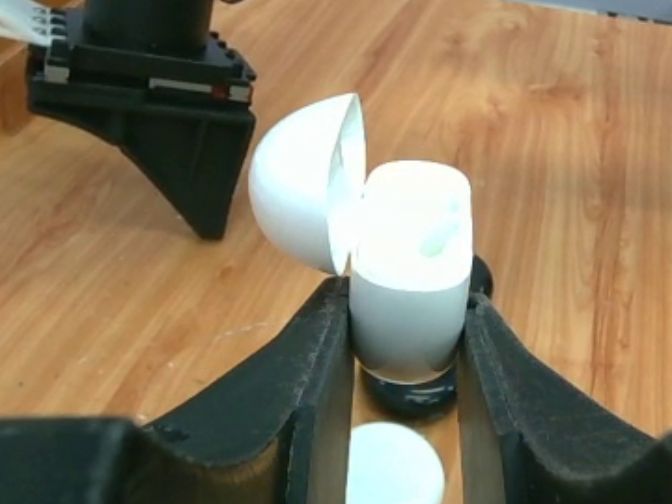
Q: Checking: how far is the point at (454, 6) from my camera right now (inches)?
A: Approximately 25.4 in
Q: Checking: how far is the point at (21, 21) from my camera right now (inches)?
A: Approximately 13.0 in
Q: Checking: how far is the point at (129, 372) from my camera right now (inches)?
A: Approximately 13.6 in
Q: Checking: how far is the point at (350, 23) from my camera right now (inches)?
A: Approximately 24.2 in
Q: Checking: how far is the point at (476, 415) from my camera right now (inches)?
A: Approximately 3.8 in
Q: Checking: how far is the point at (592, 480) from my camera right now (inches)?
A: Approximately 1.6 in
